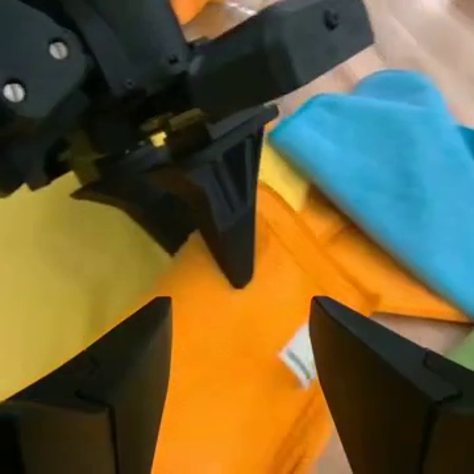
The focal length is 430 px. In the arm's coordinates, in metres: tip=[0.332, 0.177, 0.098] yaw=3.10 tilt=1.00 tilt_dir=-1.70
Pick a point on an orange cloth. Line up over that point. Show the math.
Orange cloth: pixel (246, 421)
Where the gripper would land: (203, 418)
Offset right in the image ≈ 0.021 m
Offset up in the image ≈ 0.000 m
Image right, in the arm's axes = (cos(yaw), sin(yaw)) = (cos(3.10), sin(3.10)) = (-0.999, 0.042)
Image up, in the arm's axes = (-sin(yaw), cos(yaw)) = (-0.042, -0.999)
Move = offset right × image right + offset up × image up = 0.021 × (-0.999, 0.042) + 0.000 × (-0.042, -0.999) = (-0.021, 0.001) m
Goal = tip + move = (0.332, 0.177) + (-0.021, 0.001) = (0.311, 0.178) m
Length of the move = √((-0.021)² + 0.001²) = 0.021 m
Lined up before the move (within 0.02 m)? 0.021 ≥ 0.02, so no
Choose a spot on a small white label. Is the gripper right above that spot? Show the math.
Small white label: pixel (296, 354)
Where the gripper would land: (203, 418)
Offset right in the image ≈ 0.046 m
Offset up in the image ≈ 0.031 m
Image right, in the arm's axes = (cos(yaw), sin(yaw)) = (cos(3.10), sin(3.10)) = (-0.999, 0.042)
Image up, in the arm's axes = (-sin(yaw), cos(yaw)) = (-0.042, -0.999)
Move = offset right × image right + offset up × image up = 0.046 × (-0.999, 0.042) + 0.031 × (-0.042, -0.999) = (-0.047, -0.029) m
Goal = tip + move = (0.332, 0.177) + (-0.047, -0.029) = (0.285, 0.148) m
Length of the move = √((-0.047)² + (-0.029)²) = 0.055 m
Lined up (within 0.02 m)? 0.055 ≥ 0.02, so no
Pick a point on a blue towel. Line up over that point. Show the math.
Blue towel: pixel (461, 211)
Where the gripper would land: (203, 418)
Offset right in the image ≈ 0.171 m
Offset up in the image ≈ 0.134 m
Image right, in the arm's axes = (cos(yaw), sin(yaw)) = (cos(3.10), sin(3.10)) = (-0.999, 0.042)
Image up, in the arm's axes = (-sin(yaw), cos(yaw)) = (-0.042, -0.999)
Move = offset right × image right + offset up × image up = 0.171 × (-0.999, 0.042) + 0.134 × (-0.042, -0.999) = (-0.176, -0.127) m
Goal = tip + move = (0.332, 0.177) + (-0.176, -0.127) = (0.156, 0.050) m
Length of the move = √((-0.176)² + (-0.127)²) = 0.217 m
Lined up before the move (within 0.02 m)? 0.217 ≥ 0.02, so no
